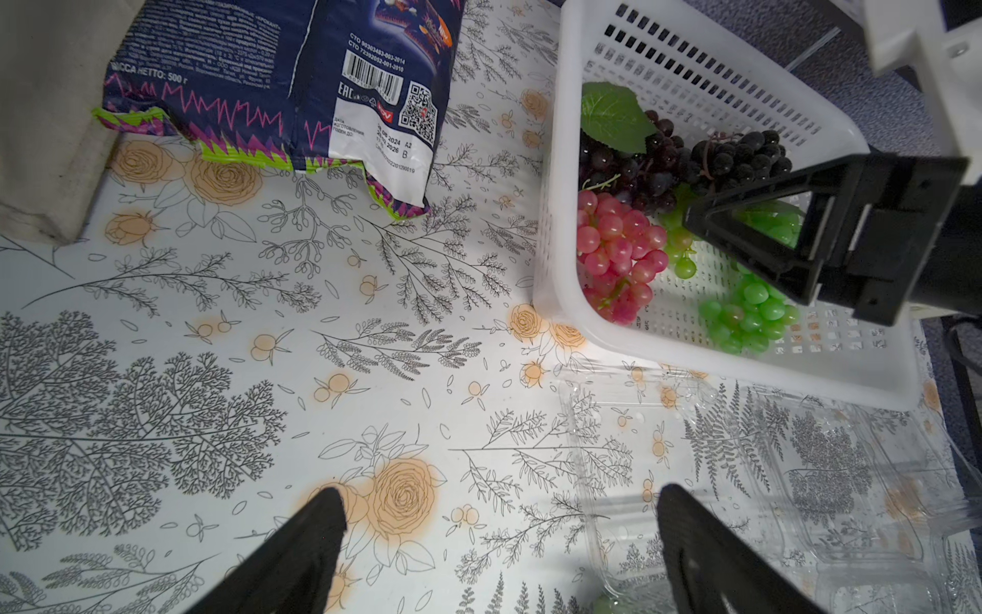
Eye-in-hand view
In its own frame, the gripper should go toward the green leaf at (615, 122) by four inches right and three inches up.
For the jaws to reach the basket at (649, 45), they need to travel five inches right, five inches up and eleven inches forward.
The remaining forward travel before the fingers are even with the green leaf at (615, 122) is nine inches.
